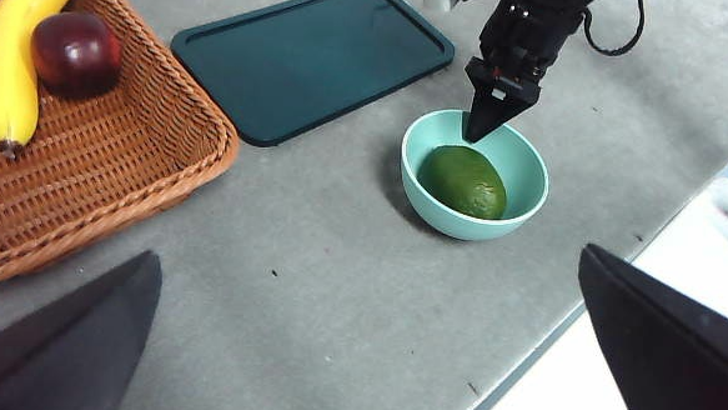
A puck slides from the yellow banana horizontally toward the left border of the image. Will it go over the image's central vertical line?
No.
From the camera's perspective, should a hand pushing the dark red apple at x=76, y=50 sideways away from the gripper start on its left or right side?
Right.
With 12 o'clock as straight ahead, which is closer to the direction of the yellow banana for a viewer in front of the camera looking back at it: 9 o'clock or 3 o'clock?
3 o'clock.
